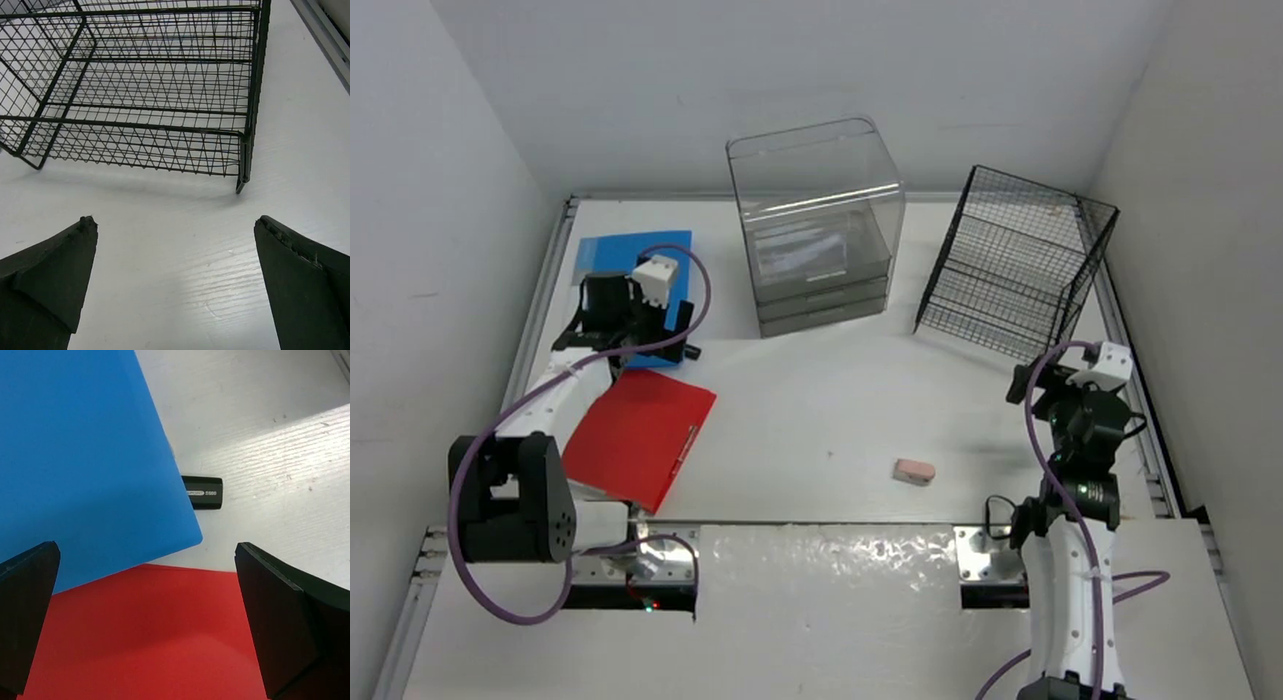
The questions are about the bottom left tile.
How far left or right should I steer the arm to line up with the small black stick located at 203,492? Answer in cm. right by 4.0 centimeters
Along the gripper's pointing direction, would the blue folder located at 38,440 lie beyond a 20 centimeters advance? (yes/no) no
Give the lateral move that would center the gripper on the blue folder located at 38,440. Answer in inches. left by 3.3 inches
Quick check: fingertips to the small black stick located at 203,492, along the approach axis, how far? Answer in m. around 0.076 meters
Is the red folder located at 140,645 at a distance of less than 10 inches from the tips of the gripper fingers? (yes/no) yes
